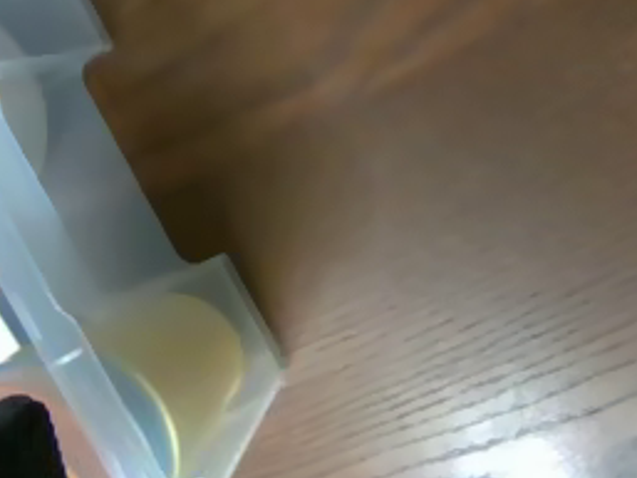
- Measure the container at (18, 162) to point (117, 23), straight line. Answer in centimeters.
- Around 13.4 cm.
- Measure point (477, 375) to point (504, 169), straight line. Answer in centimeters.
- Around 9.1 cm.
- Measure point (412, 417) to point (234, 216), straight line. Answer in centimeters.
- Around 11.9 cm.
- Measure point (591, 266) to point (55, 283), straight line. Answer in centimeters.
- Around 20.0 cm.
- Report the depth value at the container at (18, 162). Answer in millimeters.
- The container at (18, 162) sits about 245 mm away.
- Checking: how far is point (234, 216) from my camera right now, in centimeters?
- Around 36.3 cm.
